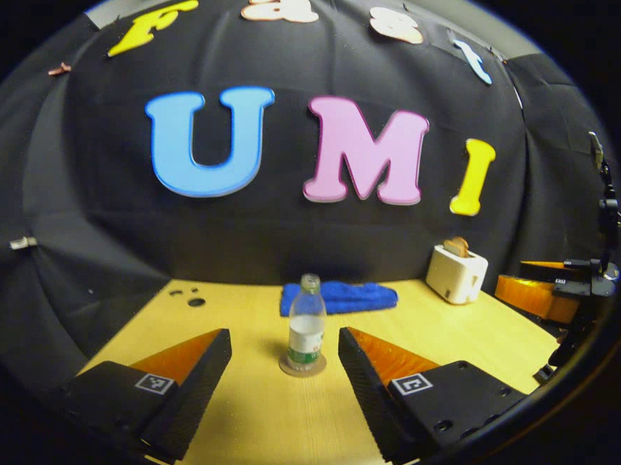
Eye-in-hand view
What depth would a depth sensor at the camera report for point (218, 188)?
Answer: 21 inches.
What depth would a depth sensor at the camera report for point (310, 310)?
Answer: 13 inches.
What depth would a depth sensor at the camera report for point (329, 70)?
Answer: 18 inches.
What depth would a depth sensor at the camera report for point (347, 159)?
Answer: 22 inches.
What depth would a depth sensor at the camera report for point (161, 360)?
Answer: 3 inches.
What depth would a depth sensor at the camera report for point (160, 348)?
Answer: 13 inches.
If I'm looking through this camera, how far away is point (345, 149)?
Answer: 21 inches.
Please compute the straight-line distance between point (329, 70) and point (345, 149).
Answer: 11 inches.
